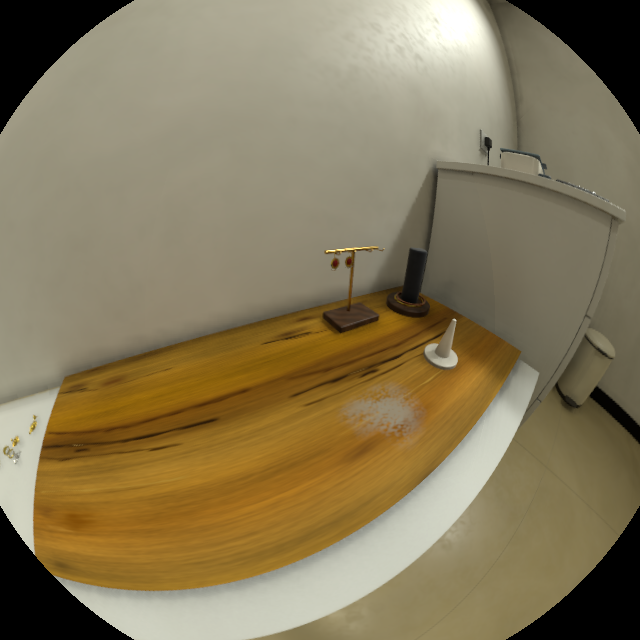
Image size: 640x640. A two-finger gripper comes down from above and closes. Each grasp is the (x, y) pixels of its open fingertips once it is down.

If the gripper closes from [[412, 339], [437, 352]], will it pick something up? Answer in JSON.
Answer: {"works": false, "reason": "finger_hits_object"}

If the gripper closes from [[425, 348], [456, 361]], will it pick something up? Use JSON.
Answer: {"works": false, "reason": "misses"}

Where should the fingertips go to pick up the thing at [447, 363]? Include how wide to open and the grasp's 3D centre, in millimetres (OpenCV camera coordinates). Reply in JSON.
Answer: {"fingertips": [[436, 334], [457, 342]], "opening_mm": 35, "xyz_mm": [190, 27, 295]}

